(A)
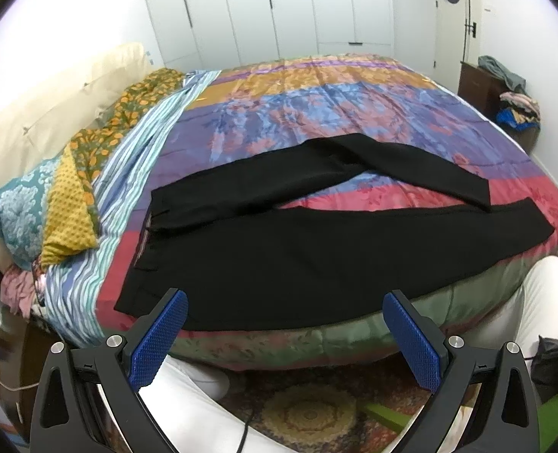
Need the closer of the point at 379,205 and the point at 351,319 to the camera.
The point at 351,319
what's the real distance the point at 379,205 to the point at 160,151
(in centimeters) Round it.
69cm
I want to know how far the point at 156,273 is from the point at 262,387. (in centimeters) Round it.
53cm
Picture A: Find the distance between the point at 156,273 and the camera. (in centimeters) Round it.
39cm
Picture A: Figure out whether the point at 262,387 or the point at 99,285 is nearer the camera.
The point at 99,285
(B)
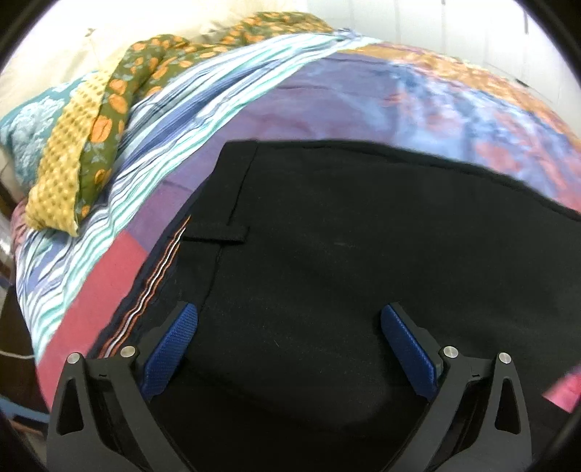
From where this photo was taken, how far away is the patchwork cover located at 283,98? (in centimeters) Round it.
27cm
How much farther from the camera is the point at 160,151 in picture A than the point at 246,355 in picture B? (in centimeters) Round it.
61cm
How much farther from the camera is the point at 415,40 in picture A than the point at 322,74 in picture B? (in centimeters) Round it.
153cm
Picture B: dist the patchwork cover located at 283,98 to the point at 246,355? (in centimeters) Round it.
31cm
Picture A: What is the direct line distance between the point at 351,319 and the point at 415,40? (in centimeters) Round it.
328cm
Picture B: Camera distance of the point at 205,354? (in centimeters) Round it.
10cm
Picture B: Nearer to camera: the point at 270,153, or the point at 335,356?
The point at 335,356
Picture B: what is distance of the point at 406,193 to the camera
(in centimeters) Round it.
14cm
